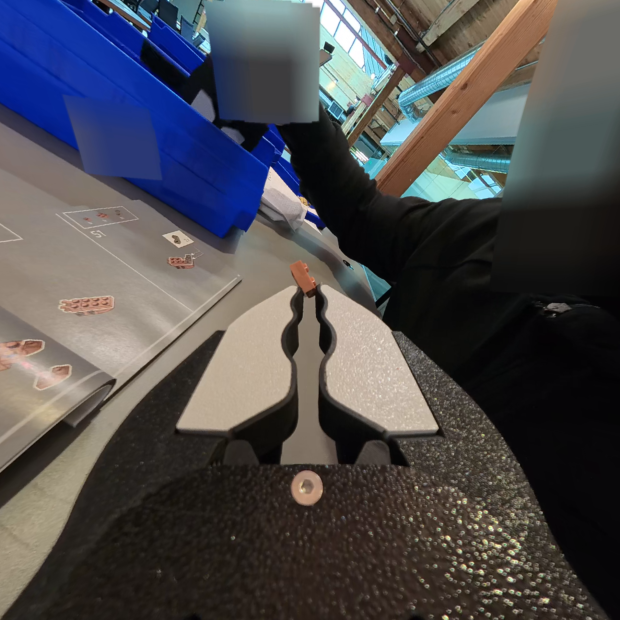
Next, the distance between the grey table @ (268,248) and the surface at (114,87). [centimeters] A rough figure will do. roughly 23 centimeters
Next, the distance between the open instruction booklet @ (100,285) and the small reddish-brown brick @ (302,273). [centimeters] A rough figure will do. roughly 14 centimeters
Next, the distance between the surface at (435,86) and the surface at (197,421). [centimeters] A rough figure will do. roughly 537 centimeters
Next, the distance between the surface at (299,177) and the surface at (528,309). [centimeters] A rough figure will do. roughly 38 centimeters
